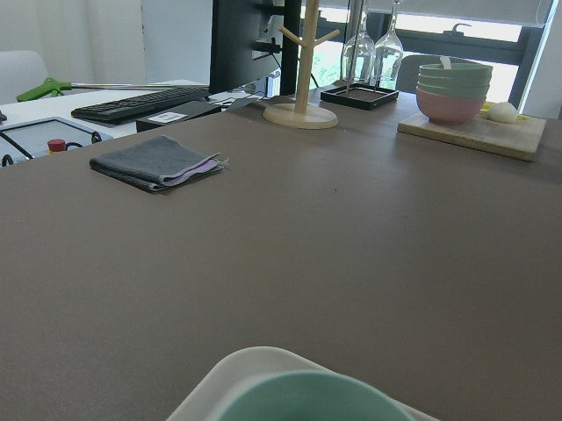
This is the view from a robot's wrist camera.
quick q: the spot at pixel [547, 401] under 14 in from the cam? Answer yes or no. yes
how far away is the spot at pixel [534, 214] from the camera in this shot 19.6 in
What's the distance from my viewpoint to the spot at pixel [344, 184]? 21.1 in
